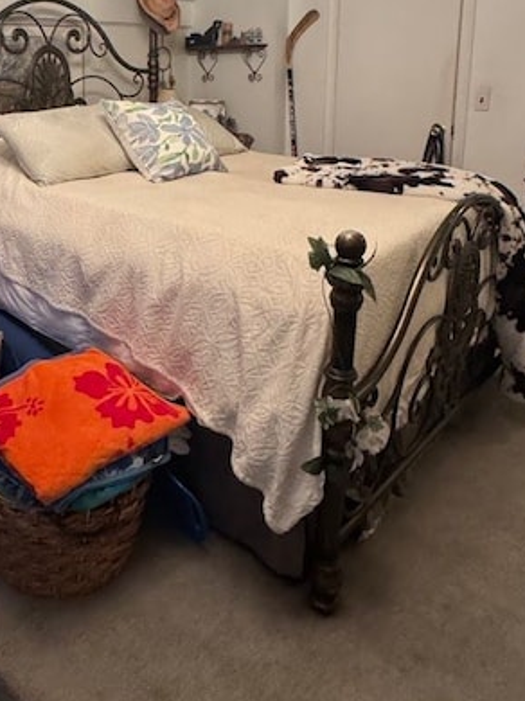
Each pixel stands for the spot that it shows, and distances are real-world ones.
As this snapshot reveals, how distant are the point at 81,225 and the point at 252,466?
0.89 metres

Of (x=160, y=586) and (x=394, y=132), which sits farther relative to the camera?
(x=394, y=132)

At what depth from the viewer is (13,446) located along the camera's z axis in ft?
4.80

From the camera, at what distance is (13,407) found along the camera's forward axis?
1541 mm

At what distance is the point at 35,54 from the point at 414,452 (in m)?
2.49

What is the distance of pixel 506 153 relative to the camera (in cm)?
338

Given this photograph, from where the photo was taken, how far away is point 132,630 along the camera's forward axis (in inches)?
65.1

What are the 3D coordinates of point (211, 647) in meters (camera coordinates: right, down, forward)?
(-0.13, 0.62, 1.65)

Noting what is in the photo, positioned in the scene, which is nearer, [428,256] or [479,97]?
[428,256]

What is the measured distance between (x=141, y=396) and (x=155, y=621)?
1.65ft

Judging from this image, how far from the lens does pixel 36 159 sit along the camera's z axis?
7.39 ft

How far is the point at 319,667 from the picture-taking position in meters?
1.65

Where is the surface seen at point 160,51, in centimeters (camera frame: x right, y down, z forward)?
(-59, -179, 361)

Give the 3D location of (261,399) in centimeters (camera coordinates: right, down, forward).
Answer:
(-1, 9, 156)

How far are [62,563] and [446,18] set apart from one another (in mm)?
3080

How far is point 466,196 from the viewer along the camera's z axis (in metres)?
2.08

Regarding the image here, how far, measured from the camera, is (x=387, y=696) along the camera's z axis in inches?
63.8

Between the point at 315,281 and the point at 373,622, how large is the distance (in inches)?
31.7

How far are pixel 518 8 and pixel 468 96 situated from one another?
47 cm

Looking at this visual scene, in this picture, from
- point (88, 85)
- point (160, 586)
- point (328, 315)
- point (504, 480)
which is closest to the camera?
point (328, 315)

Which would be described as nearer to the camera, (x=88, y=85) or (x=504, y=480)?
(x=504, y=480)

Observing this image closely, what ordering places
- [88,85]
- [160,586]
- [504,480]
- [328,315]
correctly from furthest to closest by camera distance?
[88,85] > [504,480] > [160,586] > [328,315]

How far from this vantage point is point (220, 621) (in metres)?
1.71
